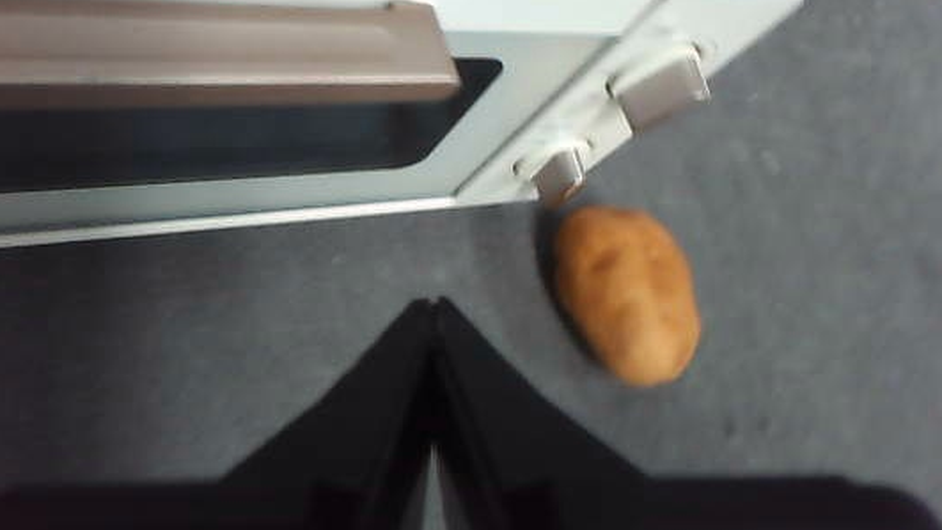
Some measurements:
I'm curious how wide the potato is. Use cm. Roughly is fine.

6

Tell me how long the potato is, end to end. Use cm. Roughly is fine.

9

